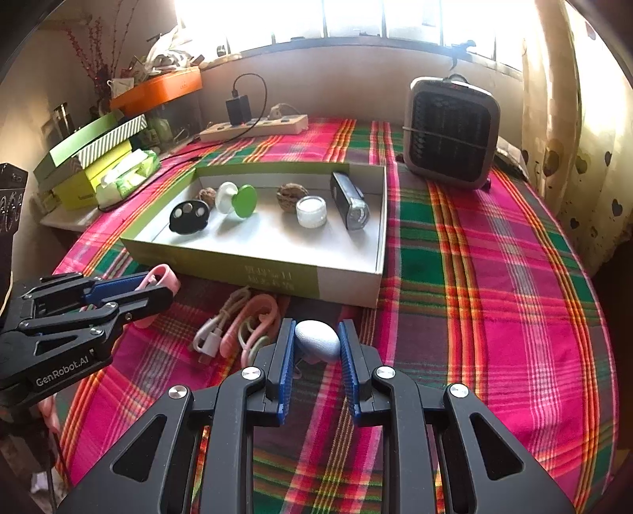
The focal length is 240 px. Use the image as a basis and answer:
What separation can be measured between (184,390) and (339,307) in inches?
4.49

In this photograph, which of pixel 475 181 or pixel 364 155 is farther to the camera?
pixel 364 155

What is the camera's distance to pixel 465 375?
117 millimetres

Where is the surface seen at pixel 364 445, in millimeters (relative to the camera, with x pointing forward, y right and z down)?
(100, 26, 95)

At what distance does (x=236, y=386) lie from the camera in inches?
2.77

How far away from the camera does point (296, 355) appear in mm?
111

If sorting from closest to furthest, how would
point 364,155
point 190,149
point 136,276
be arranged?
point 136,276
point 364,155
point 190,149

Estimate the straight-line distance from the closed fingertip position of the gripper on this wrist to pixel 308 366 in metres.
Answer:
0.03

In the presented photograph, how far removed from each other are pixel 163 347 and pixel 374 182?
24.4 centimetres

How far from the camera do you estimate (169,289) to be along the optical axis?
13.7 cm

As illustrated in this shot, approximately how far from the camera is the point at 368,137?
395 mm

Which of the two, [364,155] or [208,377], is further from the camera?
[364,155]

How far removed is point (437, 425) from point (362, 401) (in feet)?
0.09

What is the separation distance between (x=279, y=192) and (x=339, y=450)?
213 mm

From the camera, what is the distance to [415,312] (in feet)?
0.50

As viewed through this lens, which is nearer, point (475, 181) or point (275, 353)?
point (275, 353)

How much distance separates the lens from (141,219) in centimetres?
20.6

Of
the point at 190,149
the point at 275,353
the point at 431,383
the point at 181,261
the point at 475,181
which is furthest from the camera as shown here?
the point at 190,149

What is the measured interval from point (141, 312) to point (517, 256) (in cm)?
30.8

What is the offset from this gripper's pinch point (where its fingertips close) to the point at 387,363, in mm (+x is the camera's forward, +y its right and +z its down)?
(2, 41, 23)

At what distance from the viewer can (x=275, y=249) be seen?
203 millimetres

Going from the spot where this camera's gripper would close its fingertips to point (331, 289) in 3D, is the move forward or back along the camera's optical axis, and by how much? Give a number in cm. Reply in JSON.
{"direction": "forward", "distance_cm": 2.2}

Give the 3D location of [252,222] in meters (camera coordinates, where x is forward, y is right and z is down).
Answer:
(0.233, -0.062, -0.042)

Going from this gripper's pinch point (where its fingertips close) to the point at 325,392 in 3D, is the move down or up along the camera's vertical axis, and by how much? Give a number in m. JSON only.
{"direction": "down", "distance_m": 0.036}

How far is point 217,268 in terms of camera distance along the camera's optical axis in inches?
6.55

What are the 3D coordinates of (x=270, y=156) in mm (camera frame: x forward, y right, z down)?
(348, -71, -167)

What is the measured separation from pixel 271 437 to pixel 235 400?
6.7 cm
